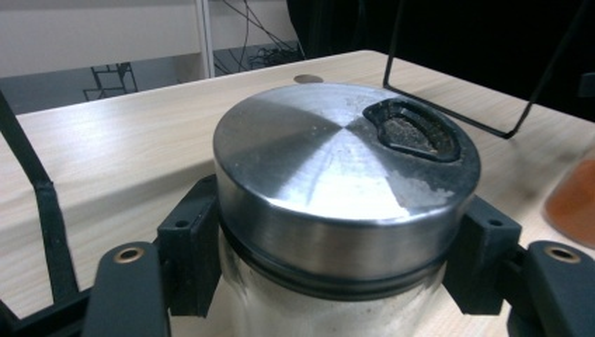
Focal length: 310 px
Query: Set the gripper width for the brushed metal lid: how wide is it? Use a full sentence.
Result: The breadth of the brushed metal lid is about 0.055 m.
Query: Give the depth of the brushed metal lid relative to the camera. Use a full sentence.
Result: The camera is separated from the brushed metal lid by 0.067 m.
